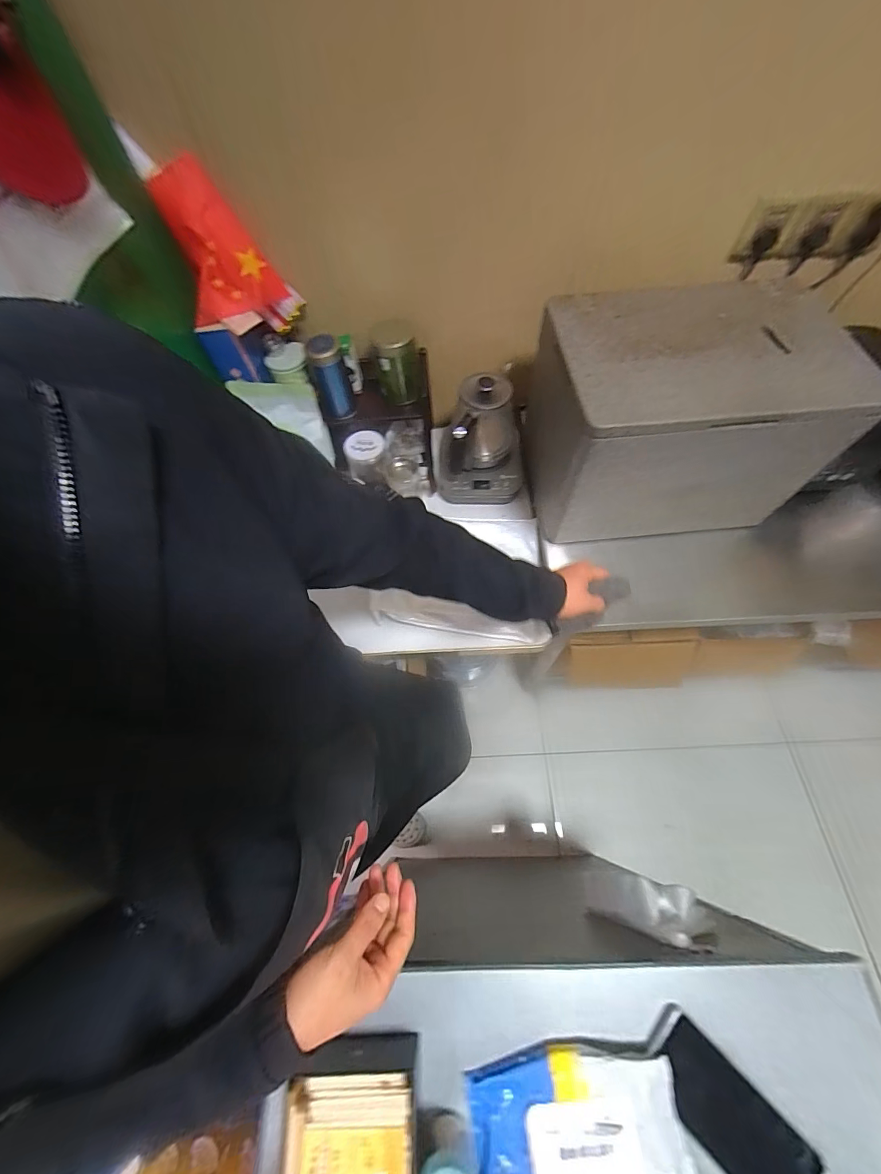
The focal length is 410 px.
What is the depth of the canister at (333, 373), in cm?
82.3
